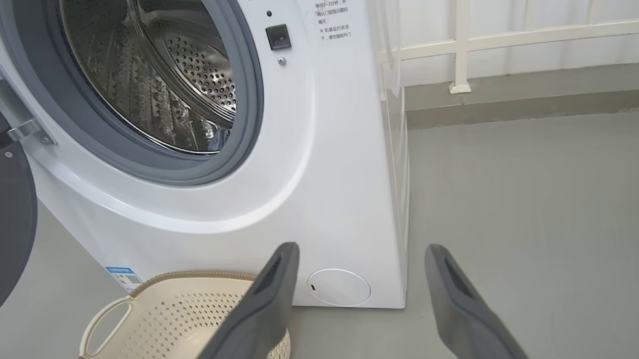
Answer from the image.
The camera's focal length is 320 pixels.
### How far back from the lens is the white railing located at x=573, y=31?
about 888 millimetres

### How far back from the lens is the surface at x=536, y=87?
about 994 millimetres

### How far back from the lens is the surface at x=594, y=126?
about 858 millimetres

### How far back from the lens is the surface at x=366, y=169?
about 370 millimetres

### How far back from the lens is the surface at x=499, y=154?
about 855 millimetres

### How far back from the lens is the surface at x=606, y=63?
about 989 millimetres

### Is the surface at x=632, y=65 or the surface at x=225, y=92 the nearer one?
the surface at x=225, y=92

